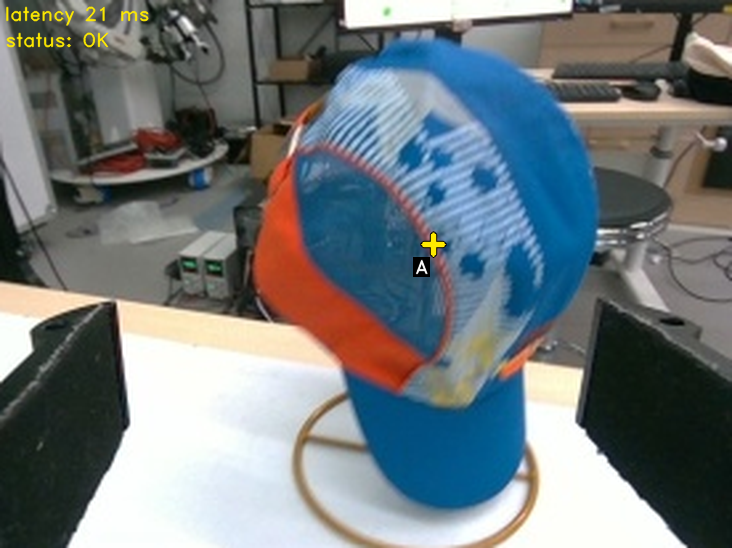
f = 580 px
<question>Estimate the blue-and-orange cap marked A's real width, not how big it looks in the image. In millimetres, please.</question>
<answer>My estimate is 143 millimeters.</answer>
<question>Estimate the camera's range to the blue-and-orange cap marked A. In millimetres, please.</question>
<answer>Somewhere near 224 millimeters.</answer>
